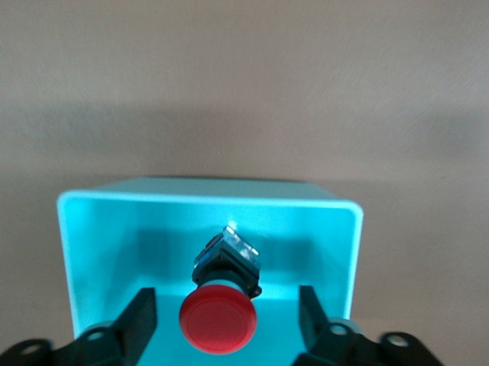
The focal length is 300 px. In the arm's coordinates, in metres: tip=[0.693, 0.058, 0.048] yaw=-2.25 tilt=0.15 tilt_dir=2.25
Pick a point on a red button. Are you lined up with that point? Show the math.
Red button: at (218, 316)
Spot straight below the gripper: (228, 298)
Gap right in the picture ≈ -0.002 m
Gap up in the picture ≈ 0.009 m (measured in the arm's xy plane; from this camera angle, the point appears below the landing spot)
Picture right, in the arm's axes = (cos(yaw), sin(yaw)) = (cos(-2.25), sin(-2.25)) = (-0.628, -0.778)
Picture up, in the arm's axes = (-sin(yaw), cos(yaw)) = (0.778, -0.628)
Move = gap right · picture right + gap up · picture up = -0.002 · (-0.628, -0.778) + 0.009 · (0.778, -0.628) = (0.008, -0.004) m
New position = tip + move = (0.693, 0.058) + (0.008, -0.004) = (0.701, 0.054) m
Length of the move = √(0.008² + (-0.004)²) = 0.009 m
Lined up (within 0.02 m)? 0.009 < 0.02, so yes
